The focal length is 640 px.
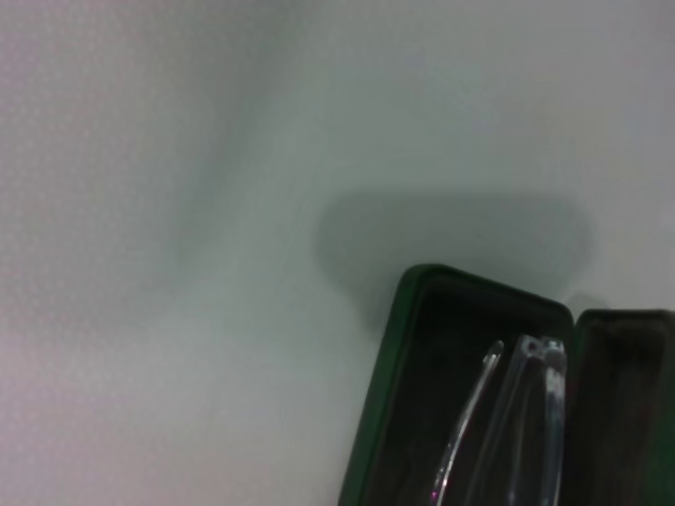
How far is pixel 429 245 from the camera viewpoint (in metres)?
0.239

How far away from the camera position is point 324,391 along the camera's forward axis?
0.734ft

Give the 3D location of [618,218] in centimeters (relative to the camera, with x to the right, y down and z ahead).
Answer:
(11.5, -1.5, 27.0)

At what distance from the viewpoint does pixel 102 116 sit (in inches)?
7.93

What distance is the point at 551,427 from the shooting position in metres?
0.225

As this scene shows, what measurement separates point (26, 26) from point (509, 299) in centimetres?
18.1

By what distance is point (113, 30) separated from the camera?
8.00 inches

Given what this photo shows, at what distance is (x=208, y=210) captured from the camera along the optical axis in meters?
0.211

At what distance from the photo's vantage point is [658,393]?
0.178 m

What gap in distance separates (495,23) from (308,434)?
0.171m

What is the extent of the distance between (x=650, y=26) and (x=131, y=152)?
0.730ft

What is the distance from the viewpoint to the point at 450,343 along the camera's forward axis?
0.727 feet

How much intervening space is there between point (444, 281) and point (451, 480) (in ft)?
0.223

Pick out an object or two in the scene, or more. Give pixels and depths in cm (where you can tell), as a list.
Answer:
- case (387, 405): 21.2 cm
- clear glasses (529, 405)

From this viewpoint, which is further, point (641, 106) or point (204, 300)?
point (641, 106)

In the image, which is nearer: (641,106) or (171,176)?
(171,176)

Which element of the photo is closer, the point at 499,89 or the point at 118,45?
the point at 118,45

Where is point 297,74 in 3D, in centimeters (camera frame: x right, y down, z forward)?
(-1.6, -6.3, 22.3)
